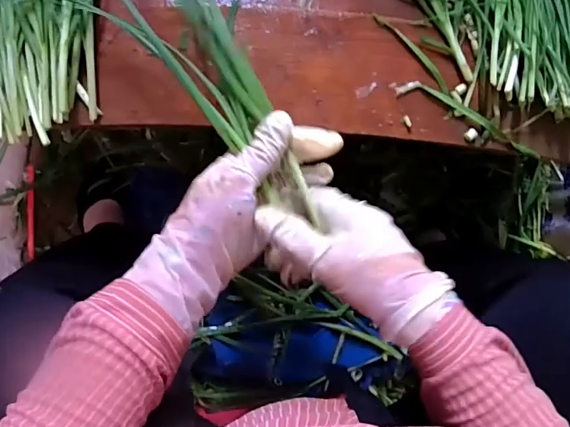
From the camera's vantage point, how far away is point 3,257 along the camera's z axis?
754mm

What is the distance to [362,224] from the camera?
0.33m

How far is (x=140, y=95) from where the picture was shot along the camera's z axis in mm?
430

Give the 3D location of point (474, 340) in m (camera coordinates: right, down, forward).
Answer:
(0.122, 0.078, 0.292)

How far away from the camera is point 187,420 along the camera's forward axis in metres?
0.40

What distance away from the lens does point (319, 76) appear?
441mm

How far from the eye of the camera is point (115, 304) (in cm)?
29.6

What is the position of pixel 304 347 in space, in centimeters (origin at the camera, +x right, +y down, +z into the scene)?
(2.7, 17.8, 64.2)

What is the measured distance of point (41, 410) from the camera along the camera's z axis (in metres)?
0.26

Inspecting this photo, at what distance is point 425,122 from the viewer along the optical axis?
0.45 m

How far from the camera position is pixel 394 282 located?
0.30 metres
